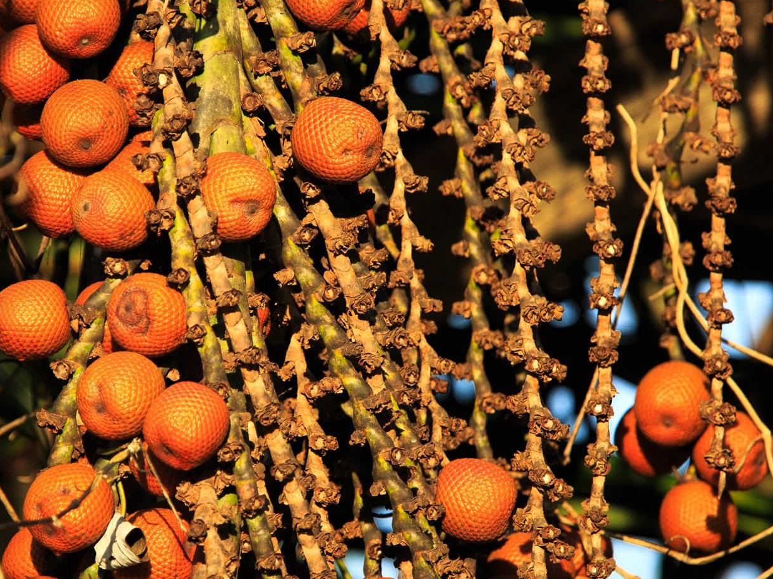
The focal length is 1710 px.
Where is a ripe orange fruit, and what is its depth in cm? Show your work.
Pixel: (335, 139)
Edges: (295, 122), (377, 157)
Apparent size = √((377 − 295)² + (157 − 122)²) = 89 px
True size ≈ 4.4 cm
Distance from the camera = focal length × true size / apparent size = 1710 × 4.4 / 89 = 84.5 cm
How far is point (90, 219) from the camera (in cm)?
82.4
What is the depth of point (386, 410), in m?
0.840
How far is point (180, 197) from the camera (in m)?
0.825
